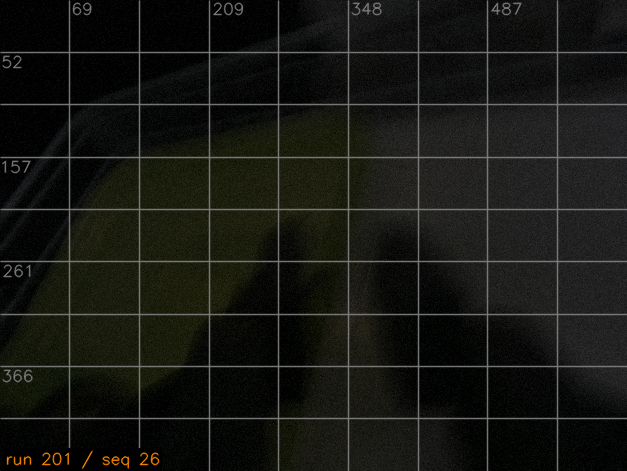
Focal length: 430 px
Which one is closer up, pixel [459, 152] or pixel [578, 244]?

pixel [578, 244]

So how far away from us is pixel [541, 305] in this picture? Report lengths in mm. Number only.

119

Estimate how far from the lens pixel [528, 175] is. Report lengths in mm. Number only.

142

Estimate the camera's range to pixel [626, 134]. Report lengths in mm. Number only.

133

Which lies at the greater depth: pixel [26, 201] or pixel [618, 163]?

pixel [26, 201]

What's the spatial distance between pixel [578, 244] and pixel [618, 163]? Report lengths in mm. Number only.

29

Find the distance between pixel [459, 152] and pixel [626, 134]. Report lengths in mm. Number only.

51

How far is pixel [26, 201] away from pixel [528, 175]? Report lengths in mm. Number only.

1225

